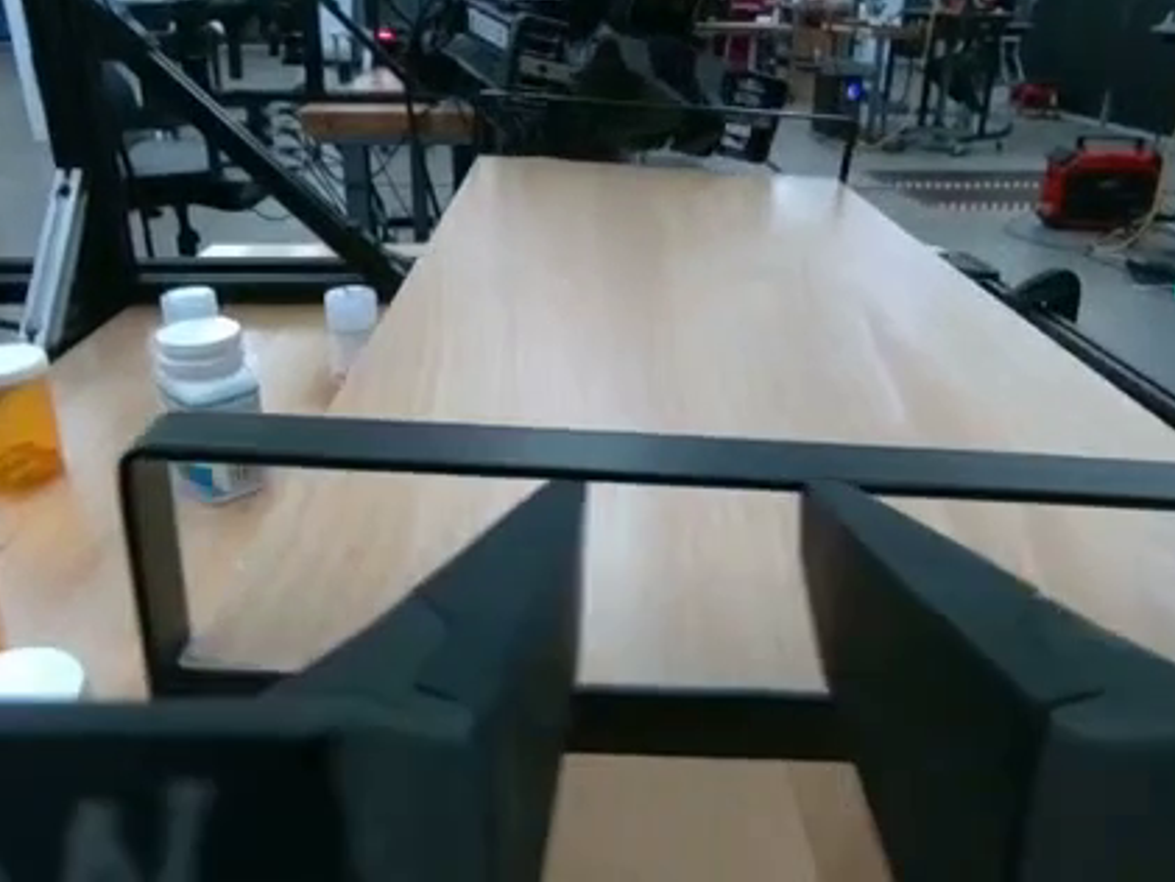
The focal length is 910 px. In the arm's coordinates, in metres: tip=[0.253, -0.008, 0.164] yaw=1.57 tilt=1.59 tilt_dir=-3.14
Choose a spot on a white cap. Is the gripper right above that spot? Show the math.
White cap: at (20, 674)
Spot straight below the gripper: (692, 710)
Offset right in the picture: about -0.154 m
Offset up in the picture: about 0.085 m
Picture right, in the arm's axes = (cos(yaw), sin(yaw)) = (cos(1.57), sin(1.57)) = (0.001, 1.000)
Picture up, in the arm's axes = (-sin(yaw), cos(yaw)) = (-1.000, 0.001)
Move = offset right * picture right + offset up * picture up = -0.154 * (0.001, 1.000) + 0.085 * (-1.000, 0.001) = (-0.085, -0.154) m
Target = tip + move = (0.253, -0.008) + (-0.085, -0.154) = (0.168, -0.162) m
Length of the move = sqrt((-0.085)^2 + (-0.154)^2) = 0.176 m
Lined up (within 0.02 m)? 0.176 >= 0.02, so no
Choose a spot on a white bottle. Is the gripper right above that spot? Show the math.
White bottle: at (207, 380)
Spot straight below the gripper: (692, 710)
Offset right in the picture: about -0.202 m
Offset up in the picture: about 0.306 m
Picture right, in the arm's axes = (cos(yaw), sin(yaw)) = (cos(1.57), sin(1.57)) = (0.001, 1.000)
Picture up, in the arm's axes = (-sin(yaw), cos(yaw)) = (-1.000, 0.001)
Move = offset right * picture right + offset up * picture up = -0.202 * (0.001, 1.000) + 0.306 * (-1.000, 0.001) = (-0.306, -0.202) m
Target = tip + move = (0.253, -0.008) + (-0.306, -0.202) = (-0.053, -0.210) m
Length of the move = sqrt((-0.306)^2 + (-0.202)^2) = 0.367 m
Lined up (within 0.02 m)? 0.367 >= 0.02, so no
